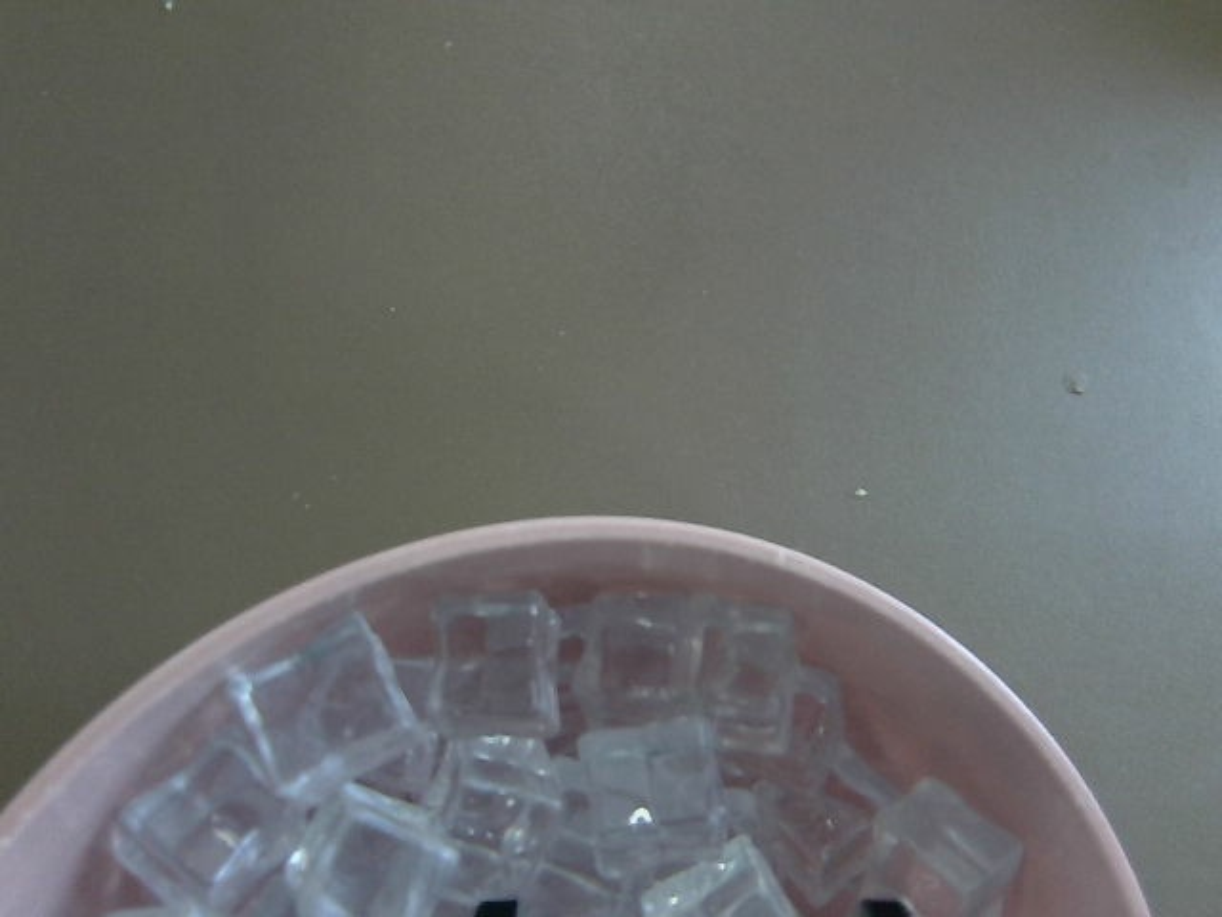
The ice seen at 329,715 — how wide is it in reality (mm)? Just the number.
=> 25
